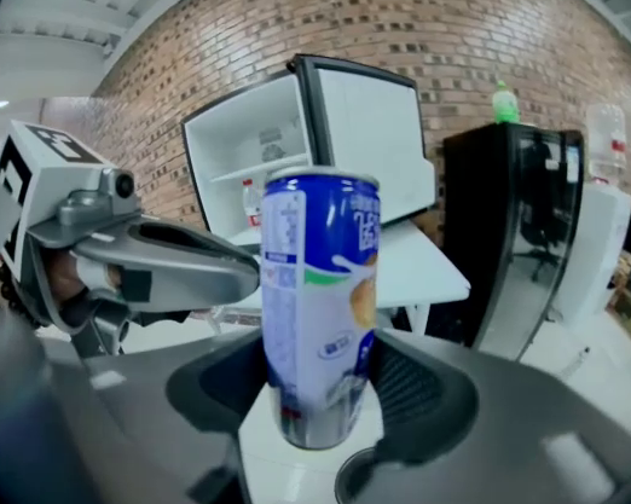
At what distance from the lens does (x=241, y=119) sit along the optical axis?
493mm

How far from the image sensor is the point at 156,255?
73 millimetres

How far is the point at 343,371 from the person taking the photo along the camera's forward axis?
0.07 metres

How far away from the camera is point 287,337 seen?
0.07 m

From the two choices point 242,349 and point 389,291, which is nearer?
point 242,349

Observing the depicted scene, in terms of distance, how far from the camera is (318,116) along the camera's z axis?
322 mm

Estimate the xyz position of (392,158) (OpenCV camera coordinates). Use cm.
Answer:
(21.4, -25.8, 44.8)

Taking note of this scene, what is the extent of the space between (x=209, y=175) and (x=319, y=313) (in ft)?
2.12

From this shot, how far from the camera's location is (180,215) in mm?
1042

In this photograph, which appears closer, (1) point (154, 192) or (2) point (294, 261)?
(2) point (294, 261)

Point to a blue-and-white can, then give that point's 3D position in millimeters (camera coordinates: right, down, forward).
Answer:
[319, 305], at (1, 19, 63)

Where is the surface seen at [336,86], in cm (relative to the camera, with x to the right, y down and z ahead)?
(4.7, -37.5, 32.1)

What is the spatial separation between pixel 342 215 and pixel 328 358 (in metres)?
0.05

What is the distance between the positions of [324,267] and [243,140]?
2.466 ft

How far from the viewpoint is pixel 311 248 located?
0.06 m

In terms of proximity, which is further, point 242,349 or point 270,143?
point 270,143

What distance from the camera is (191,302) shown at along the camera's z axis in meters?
0.09
